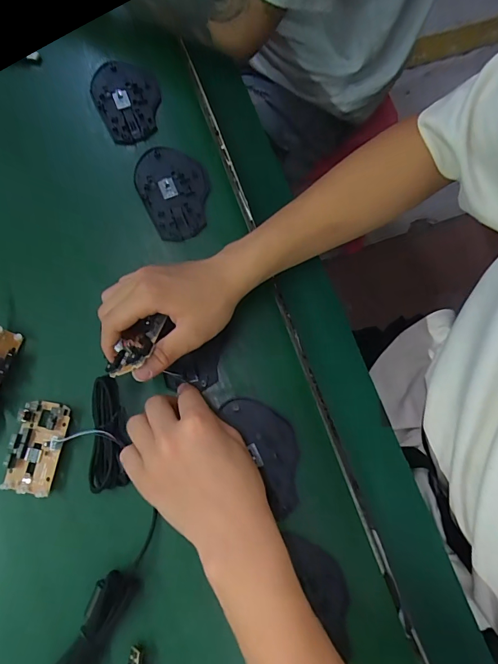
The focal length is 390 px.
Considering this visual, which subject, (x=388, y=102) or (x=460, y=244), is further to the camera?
(x=460, y=244)

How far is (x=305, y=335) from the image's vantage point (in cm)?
38.8

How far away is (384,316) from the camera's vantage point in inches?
44.85

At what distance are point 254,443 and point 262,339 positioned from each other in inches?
4.00

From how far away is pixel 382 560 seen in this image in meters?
0.34

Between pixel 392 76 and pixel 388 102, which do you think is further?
pixel 388 102

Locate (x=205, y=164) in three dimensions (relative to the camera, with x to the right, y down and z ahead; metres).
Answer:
(-0.048, -0.187, 0.429)

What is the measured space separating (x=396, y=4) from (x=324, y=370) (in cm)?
53.0

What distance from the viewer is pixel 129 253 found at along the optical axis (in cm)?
41.1

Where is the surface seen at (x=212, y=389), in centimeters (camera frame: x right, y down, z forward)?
(-3.5, 5.5, 37.0)

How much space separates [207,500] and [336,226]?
254mm

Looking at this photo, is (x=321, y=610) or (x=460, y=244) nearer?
(x=321, y=610)

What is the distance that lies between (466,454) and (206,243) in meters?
0.32

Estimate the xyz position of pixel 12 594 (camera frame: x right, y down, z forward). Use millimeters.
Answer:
(-202, 224, 329)

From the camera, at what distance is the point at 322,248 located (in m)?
0.37

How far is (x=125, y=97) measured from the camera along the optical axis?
1.498ft

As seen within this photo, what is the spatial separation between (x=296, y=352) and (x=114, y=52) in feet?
1.43

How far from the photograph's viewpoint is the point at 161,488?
0.913 ft

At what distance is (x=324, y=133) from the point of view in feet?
2.21

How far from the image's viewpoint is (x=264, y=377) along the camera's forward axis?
14.66 inches

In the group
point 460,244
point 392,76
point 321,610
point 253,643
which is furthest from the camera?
point 460,244

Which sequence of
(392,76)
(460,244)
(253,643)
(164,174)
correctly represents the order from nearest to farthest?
(253,643), (164,174), (392,76), (460,244)

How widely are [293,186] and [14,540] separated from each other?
2.172 ft
